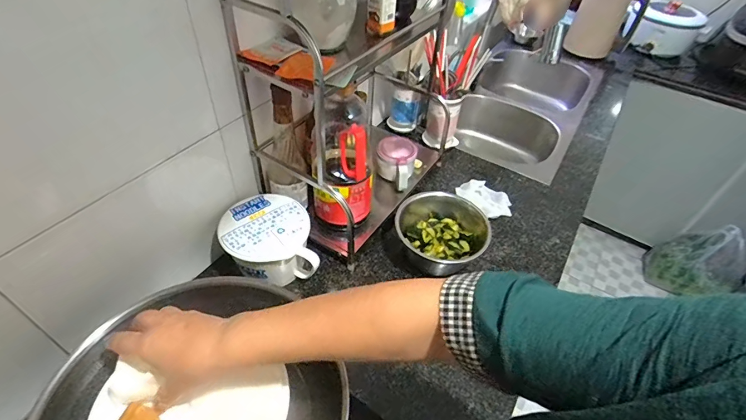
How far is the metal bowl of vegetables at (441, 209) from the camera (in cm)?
76.2
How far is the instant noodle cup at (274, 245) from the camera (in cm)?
70.1
